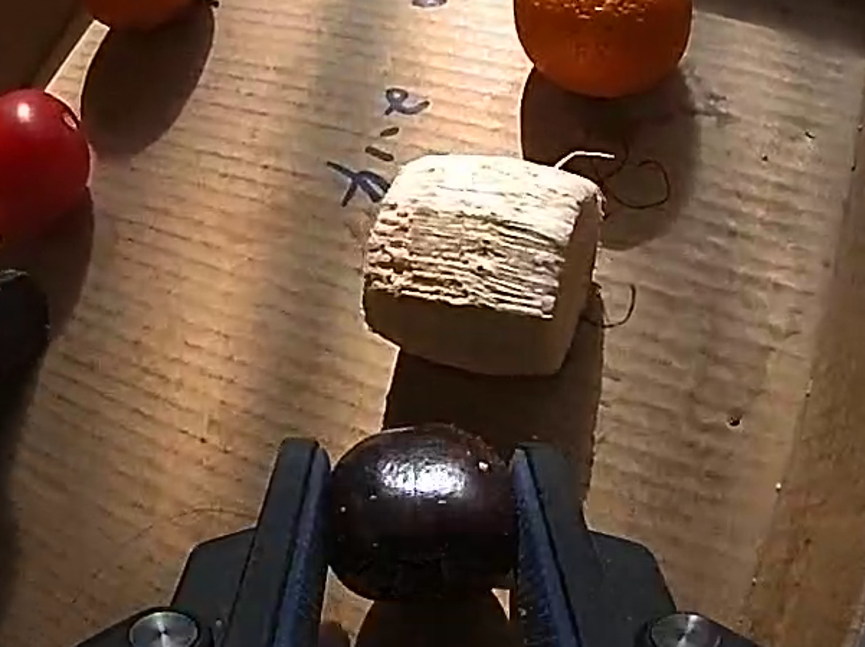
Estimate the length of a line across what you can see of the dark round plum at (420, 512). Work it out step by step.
Real size ≈ 2.3 cm
Edge pixels: (416, 426), (425, 599)
Apparent size = √((425 − 416)² + (599 − 426)²) = 173 px
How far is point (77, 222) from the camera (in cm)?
18.2
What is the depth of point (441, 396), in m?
0.145
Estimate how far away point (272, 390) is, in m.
0.153
